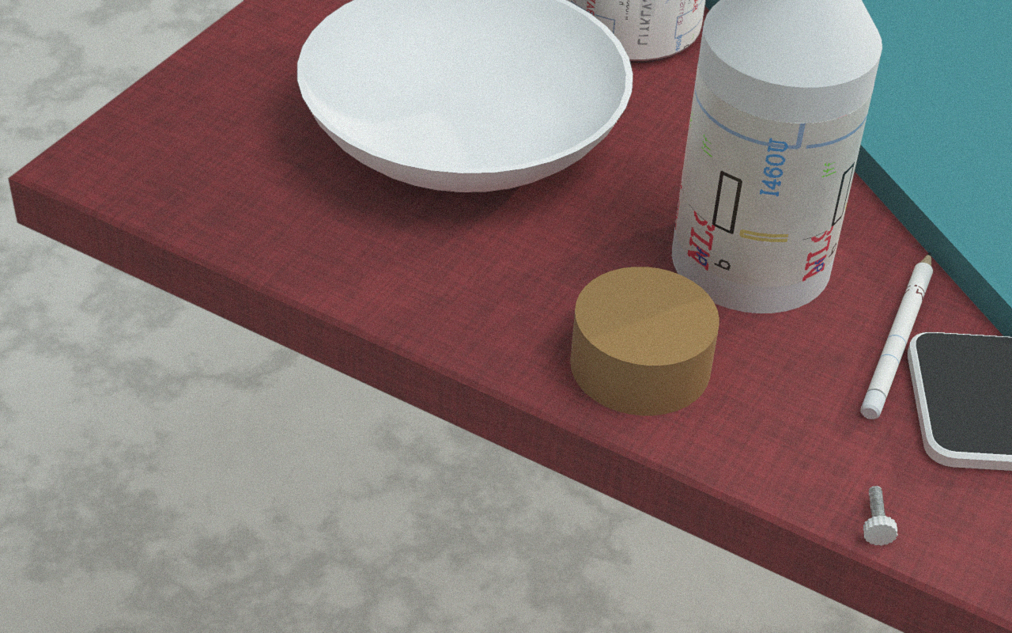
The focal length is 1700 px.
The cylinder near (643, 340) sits 65.7 centimeters from the camera.
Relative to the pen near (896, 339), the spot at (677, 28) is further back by 13.8 centimeters.
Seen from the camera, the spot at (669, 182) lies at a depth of 77.3 centimeters.
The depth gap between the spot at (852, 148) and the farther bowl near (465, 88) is 14.4 centimeters.
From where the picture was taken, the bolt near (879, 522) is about 61.6 centimeters away.
